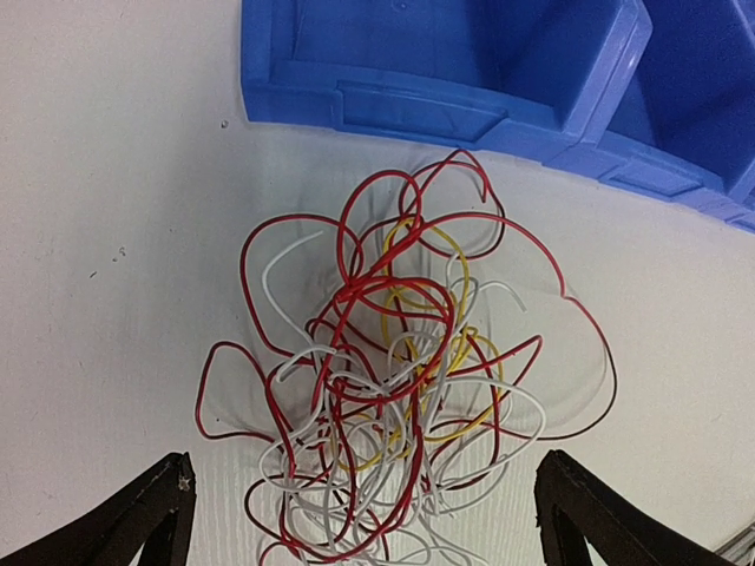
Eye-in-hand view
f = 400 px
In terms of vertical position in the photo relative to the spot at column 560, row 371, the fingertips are further down.
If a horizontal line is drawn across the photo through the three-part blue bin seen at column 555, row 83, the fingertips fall below it.
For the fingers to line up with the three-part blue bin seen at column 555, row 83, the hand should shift 9 cm right.
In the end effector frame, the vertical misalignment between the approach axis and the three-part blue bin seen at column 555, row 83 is 10 cm up.
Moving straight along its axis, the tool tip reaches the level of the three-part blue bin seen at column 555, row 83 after 12 cm.
